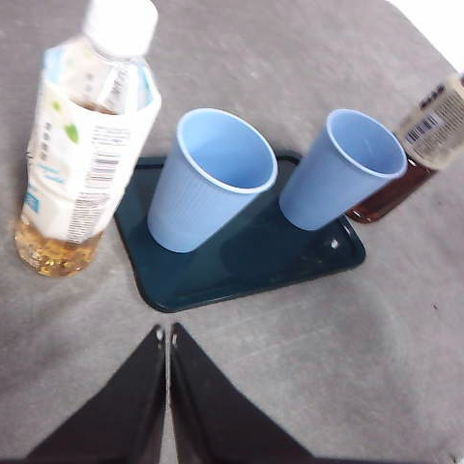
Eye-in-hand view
<question>Does the blue cup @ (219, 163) miss out on being the more distant of it and the bottle @ (99, 97) from the lens?</question>
<answer>no</answer>
<question>From the camera's view, is it untrue that the blue cup is not to the left of the bottle @ (99, 97)?</question>
<answer>no</answer>
<question>If you sort the blue cup and the bottle @ (99, 97) by x ascending, which is at index 0, the bottle @ (99, 97) or the blue cup?</question>
<answer>the bottle</answer>
<question>First claim: the blue cup is not nearer the camera than the bottle @ (99, 97). Second claim: the bottle @ (99, 97) is not nearer the camera than the blue cup. Which is accurate, the first claim or the second claim?</question>
<answer>the first claim</answer>
